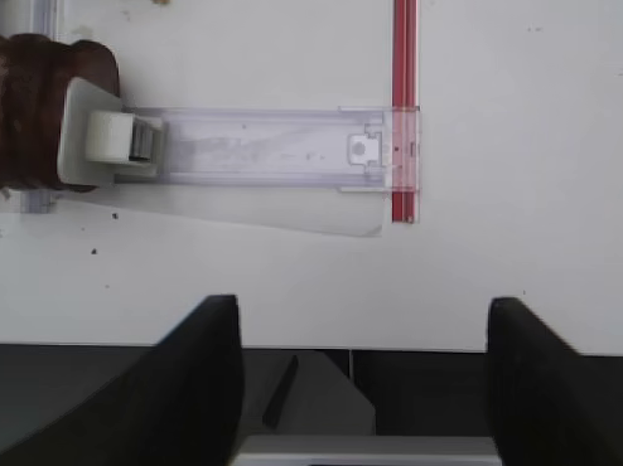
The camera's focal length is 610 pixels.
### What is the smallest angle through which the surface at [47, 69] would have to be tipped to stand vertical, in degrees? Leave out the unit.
64

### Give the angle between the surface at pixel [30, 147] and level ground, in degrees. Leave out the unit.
24

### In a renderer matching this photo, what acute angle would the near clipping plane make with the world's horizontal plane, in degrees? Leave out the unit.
6

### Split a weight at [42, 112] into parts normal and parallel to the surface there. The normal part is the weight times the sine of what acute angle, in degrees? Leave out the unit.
84

